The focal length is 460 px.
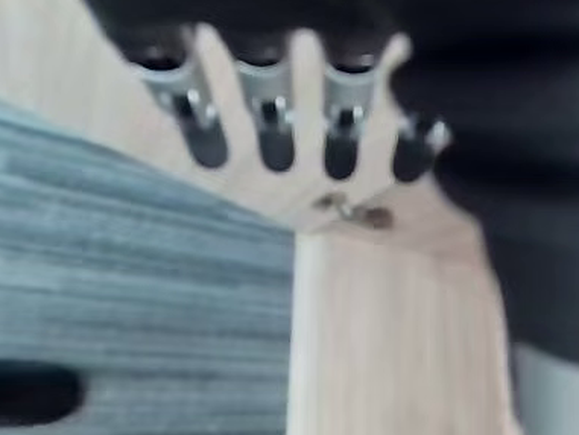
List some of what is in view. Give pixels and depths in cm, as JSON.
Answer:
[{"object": "carpet", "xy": [69, 276], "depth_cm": 55.8}]

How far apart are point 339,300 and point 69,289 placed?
32.6cm

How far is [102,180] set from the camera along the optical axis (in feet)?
1.992

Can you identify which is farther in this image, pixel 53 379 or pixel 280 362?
pixel 280 362

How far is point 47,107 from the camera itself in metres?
0.519

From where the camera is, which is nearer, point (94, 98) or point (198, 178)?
point (94, 98)

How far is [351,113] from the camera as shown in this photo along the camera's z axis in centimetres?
13.0

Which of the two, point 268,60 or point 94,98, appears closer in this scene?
point 268,60

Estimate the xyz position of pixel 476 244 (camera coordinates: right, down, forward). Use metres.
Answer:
(0.263, 0.037, 0.627)

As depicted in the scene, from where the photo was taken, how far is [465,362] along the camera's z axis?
0.677 m

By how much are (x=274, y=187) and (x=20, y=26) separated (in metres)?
0.267

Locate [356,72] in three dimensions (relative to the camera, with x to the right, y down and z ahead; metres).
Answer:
(0.016, -0.033, 0.108)

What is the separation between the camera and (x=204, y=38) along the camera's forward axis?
35.7 cm

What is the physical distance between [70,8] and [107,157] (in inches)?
10.62

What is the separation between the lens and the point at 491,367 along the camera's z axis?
69.5cm

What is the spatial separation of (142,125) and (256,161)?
119mm

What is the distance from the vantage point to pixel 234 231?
65.9 centimetres

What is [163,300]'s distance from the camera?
0.592 m
